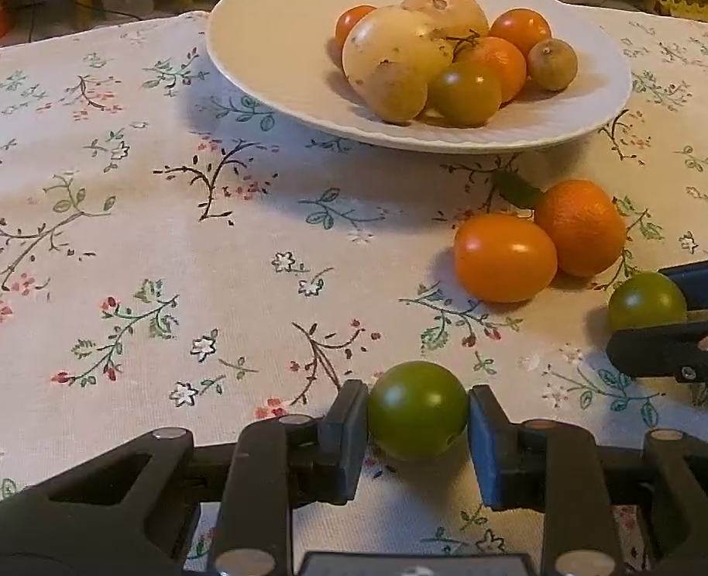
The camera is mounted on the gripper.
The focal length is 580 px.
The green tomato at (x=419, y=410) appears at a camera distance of 14.1 cm.
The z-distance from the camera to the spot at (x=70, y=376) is 17.4 cm.
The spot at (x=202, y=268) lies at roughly 20.8 cm from the camera.
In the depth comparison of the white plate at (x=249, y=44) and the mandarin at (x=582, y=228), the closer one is the mandarin.
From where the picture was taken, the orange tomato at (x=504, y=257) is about 19.0 cm away.
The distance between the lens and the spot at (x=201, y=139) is 24.1 cm.
